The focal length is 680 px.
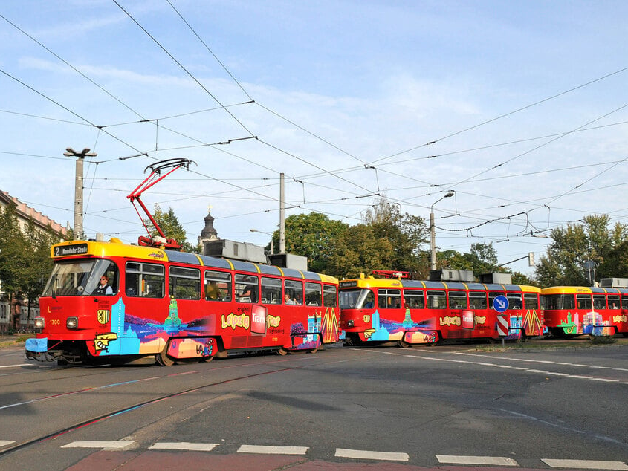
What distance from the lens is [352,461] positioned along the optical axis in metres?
5.92

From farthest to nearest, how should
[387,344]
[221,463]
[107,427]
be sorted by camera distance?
1. [387,344]
2. [107,427]
3. [221,463]

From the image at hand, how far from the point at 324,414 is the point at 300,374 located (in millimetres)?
5633

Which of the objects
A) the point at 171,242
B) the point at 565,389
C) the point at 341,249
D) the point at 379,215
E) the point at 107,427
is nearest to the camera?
the point at 107,427

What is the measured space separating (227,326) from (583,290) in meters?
28.2

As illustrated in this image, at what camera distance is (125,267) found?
1541cm

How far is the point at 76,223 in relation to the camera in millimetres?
22514

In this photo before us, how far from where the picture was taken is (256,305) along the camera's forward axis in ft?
66.2

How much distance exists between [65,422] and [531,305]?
1291 inches

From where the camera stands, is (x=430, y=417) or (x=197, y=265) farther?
(x=197, y=265)

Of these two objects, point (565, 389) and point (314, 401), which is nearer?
point (314, 401)

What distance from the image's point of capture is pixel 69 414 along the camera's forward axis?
8.22 m

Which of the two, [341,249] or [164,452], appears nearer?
[164,452]

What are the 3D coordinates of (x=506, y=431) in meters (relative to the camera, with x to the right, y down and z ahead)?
(2.14, 2.18, 7.56)

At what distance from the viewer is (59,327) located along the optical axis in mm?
14625

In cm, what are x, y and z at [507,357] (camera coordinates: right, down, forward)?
(589, 371, 2062)

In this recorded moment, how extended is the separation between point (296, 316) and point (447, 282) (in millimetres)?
11219

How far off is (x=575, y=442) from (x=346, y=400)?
370 cm

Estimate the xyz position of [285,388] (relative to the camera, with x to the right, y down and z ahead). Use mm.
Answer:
(-486, 2560, 11330)

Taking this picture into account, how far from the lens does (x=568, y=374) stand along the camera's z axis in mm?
14399

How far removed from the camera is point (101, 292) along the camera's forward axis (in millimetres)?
14903

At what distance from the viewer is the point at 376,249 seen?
5376cm

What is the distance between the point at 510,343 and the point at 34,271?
4303 cm
